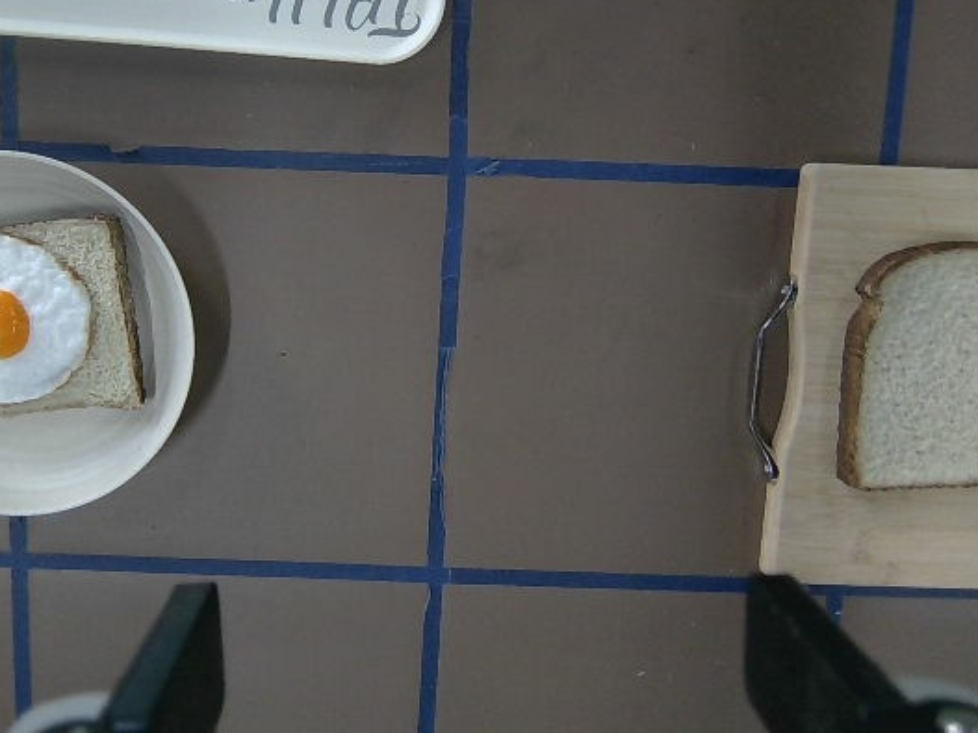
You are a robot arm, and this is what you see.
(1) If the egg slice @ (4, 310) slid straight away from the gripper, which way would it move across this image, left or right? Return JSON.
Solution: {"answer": "left"}
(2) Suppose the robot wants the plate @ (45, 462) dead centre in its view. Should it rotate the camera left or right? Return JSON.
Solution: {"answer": "left"}
